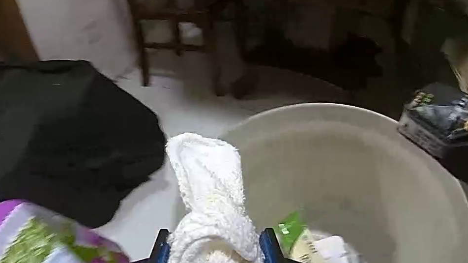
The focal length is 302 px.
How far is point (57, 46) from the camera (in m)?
1.123
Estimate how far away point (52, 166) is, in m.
0.806
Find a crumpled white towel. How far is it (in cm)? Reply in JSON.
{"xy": [213, 258], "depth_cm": 9.5}
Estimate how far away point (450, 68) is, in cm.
62.3
